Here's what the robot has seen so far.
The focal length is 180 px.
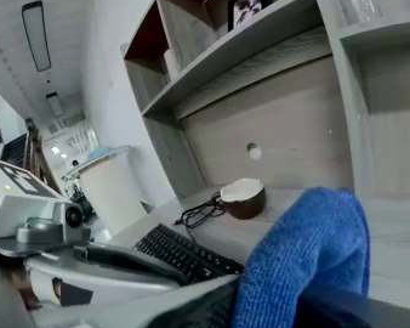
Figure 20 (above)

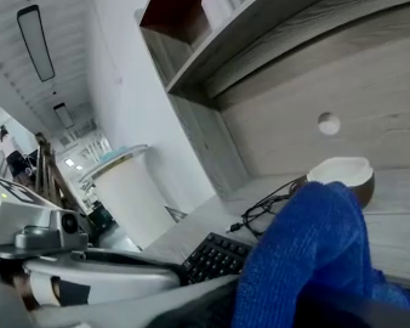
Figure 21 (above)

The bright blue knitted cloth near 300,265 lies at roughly 0.060 metres from the camera.
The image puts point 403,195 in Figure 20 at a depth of 0.205 metres.
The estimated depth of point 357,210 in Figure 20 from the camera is 0.078 metres.
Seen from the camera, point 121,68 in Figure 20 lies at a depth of 1.208 metres.
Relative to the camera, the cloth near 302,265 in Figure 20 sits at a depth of 0.062 metres.
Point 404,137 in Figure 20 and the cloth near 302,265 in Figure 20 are 0.330 metres apart.
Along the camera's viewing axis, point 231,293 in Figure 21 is 0.070 metres out.
